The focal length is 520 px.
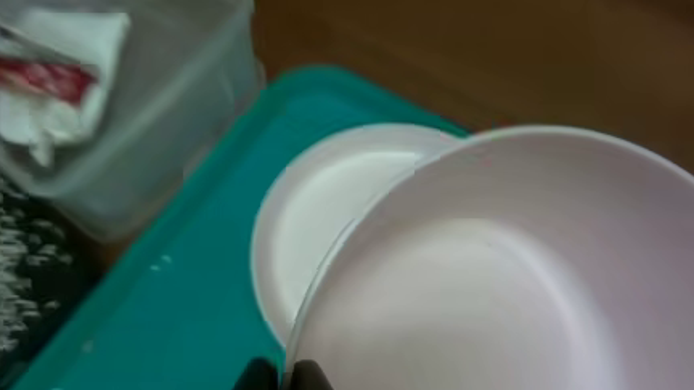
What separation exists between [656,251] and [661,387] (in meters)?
0.038

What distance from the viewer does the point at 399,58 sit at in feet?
1.420

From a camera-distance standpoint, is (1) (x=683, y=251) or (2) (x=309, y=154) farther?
(2) (x=309, y=154)

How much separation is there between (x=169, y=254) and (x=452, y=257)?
0.254 meters

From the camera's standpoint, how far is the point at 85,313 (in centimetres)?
32.8

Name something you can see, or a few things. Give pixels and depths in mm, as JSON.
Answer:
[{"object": "pale pink plate", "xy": [527, 310], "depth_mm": 162}]

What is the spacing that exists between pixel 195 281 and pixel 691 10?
43.7 cm

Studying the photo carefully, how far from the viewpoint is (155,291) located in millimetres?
348

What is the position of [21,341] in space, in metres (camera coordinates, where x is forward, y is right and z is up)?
(0.331, -0.223, -0.101)

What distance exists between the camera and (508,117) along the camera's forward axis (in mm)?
409

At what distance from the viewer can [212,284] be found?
350 mm

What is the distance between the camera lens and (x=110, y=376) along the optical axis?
32.4cm

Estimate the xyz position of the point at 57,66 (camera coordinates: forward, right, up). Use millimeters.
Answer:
(365, -216, 96)

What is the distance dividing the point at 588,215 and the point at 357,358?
0.259 feet

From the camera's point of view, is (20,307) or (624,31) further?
(624,31)

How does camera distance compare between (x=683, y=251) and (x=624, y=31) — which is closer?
(x=683, y=251)

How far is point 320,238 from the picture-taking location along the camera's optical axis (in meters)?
0.354

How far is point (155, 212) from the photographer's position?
14.57 inches
